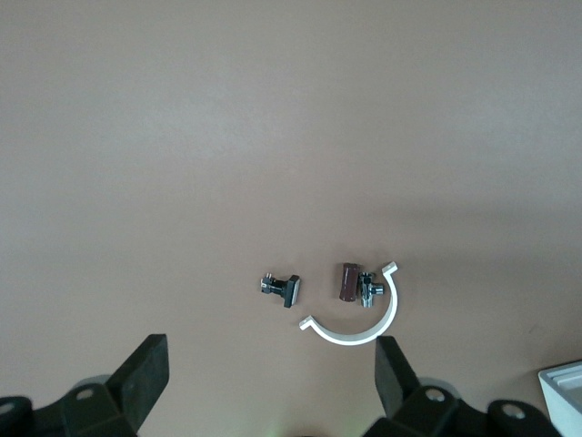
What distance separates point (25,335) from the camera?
27 inches
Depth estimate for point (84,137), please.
24 inches
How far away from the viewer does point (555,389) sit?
22 inches
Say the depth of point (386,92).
22 inches
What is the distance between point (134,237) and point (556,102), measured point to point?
29 inches
